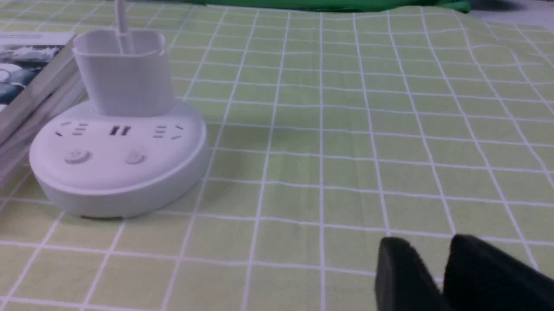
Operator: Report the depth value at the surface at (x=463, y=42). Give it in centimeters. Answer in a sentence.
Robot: I'd say 52.9 centimeters.
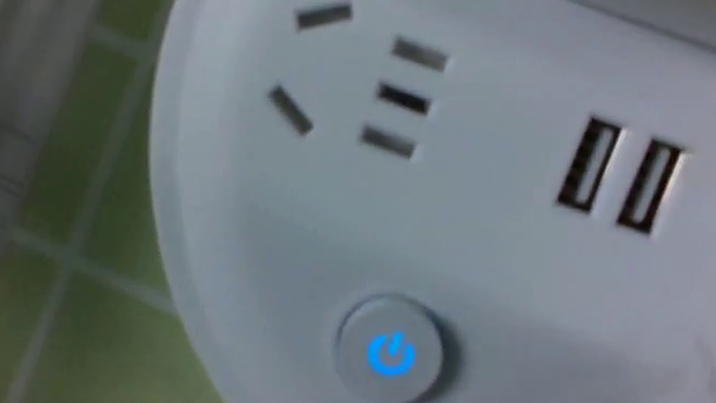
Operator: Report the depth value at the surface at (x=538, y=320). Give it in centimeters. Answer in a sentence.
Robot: I'd say 13.9 centimeters.
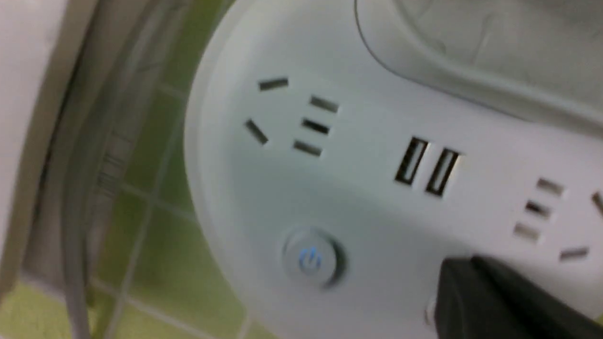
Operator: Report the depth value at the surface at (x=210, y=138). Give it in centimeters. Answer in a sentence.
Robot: I'd say 11.9 centimeters.
